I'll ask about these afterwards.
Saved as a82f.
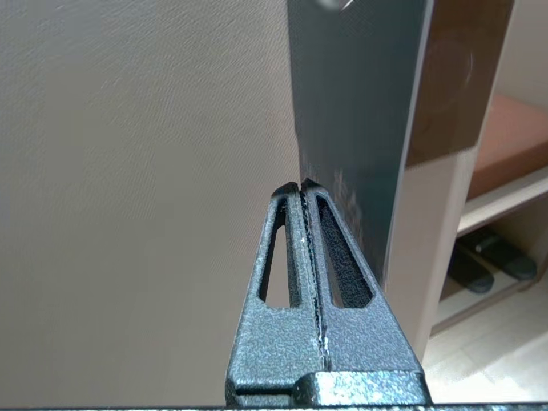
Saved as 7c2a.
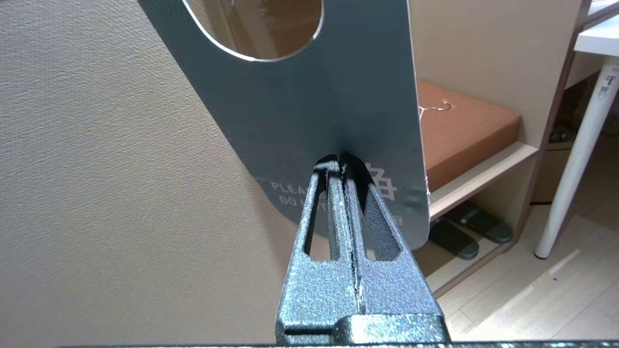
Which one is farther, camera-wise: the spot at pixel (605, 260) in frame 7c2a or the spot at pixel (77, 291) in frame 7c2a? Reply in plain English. the spot at pixel (605, 260) in frame 7c2a
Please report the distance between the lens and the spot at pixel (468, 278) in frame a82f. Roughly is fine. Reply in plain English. 1.06m.
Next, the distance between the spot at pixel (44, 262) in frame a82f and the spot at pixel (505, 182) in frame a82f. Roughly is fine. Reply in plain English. They're about 0.92m apart.
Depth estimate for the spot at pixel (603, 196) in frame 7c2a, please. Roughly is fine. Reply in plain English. About 1.17m from the camera.
